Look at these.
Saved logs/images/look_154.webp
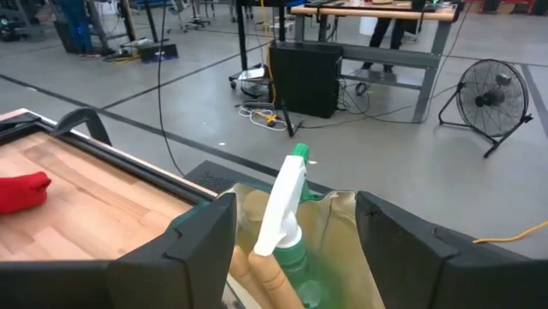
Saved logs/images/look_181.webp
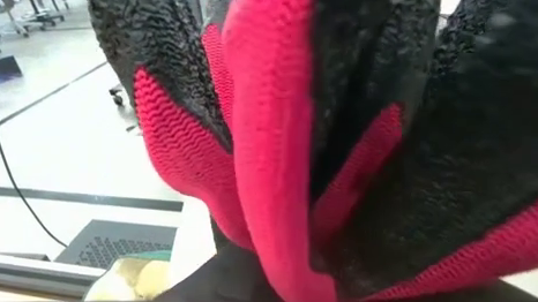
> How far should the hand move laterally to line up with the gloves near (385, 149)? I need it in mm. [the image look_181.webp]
6 mm right
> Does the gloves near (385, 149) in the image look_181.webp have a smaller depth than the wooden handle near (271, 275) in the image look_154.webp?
yes
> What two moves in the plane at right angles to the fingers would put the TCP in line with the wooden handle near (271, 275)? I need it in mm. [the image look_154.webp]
11 mm left, 76 mm down
